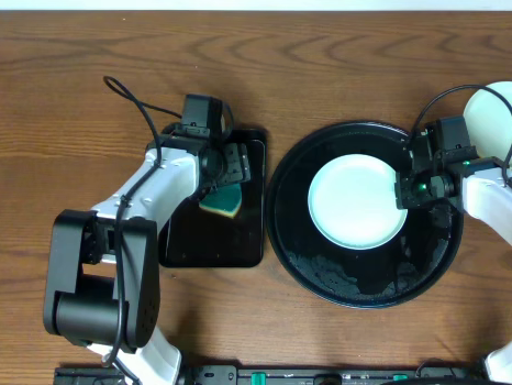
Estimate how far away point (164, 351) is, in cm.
64.8
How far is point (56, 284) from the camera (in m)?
0.47
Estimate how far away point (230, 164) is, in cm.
83.8
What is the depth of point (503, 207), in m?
0.57
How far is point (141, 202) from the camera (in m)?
0.52
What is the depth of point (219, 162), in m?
0.79
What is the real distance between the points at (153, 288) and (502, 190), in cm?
40.9
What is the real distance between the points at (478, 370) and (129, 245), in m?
0.53
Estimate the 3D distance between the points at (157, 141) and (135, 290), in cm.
25.6
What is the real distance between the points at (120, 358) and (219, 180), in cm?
36.5
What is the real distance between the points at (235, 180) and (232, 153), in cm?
4.6
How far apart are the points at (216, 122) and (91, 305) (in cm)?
35.8
